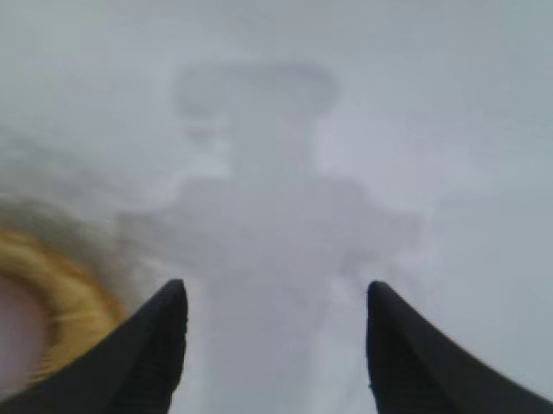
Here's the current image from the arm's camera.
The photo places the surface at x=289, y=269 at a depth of 0.244 m.
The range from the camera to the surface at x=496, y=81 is 0.237 m.
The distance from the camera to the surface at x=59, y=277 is 0.217 m.
